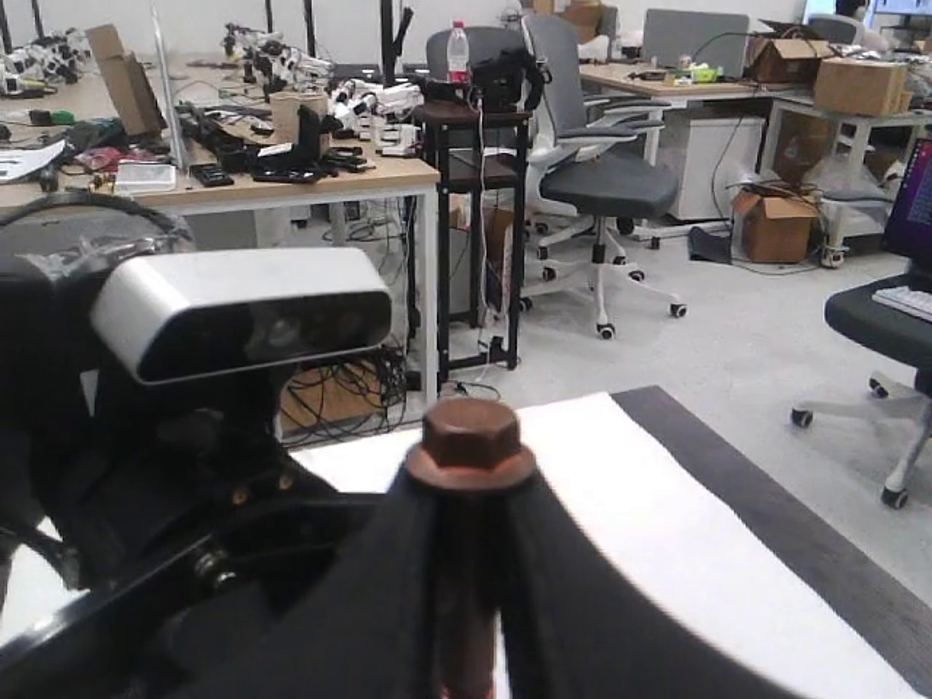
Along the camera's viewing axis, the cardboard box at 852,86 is 118.0 inches out.
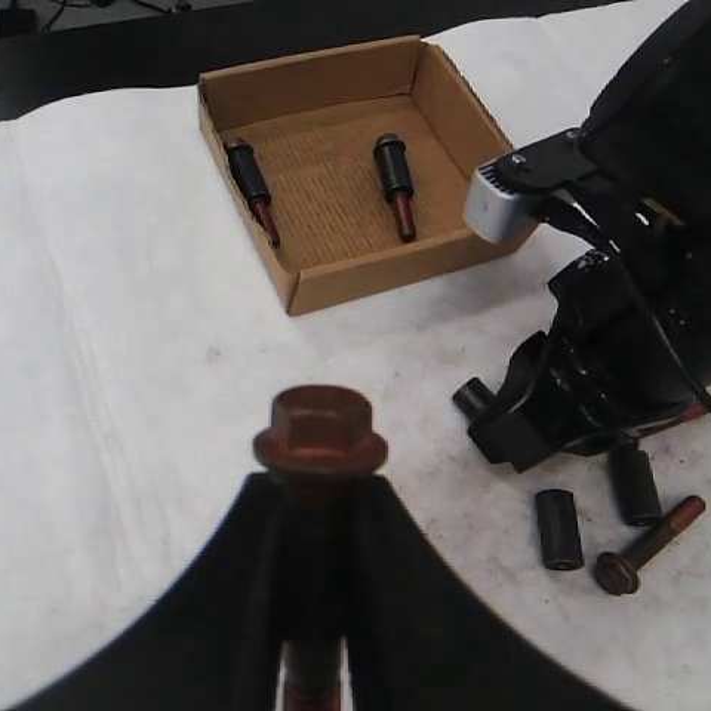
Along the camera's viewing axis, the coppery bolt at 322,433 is 4.1 inches out.
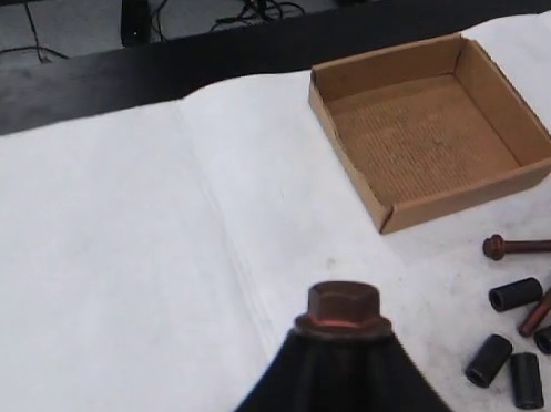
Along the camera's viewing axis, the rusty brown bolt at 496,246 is 16.1 inches out.
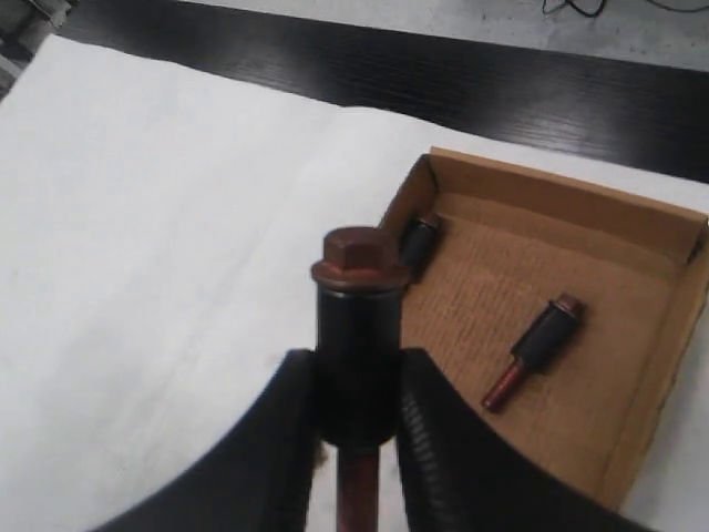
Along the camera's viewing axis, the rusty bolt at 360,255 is 4.1 inches out.
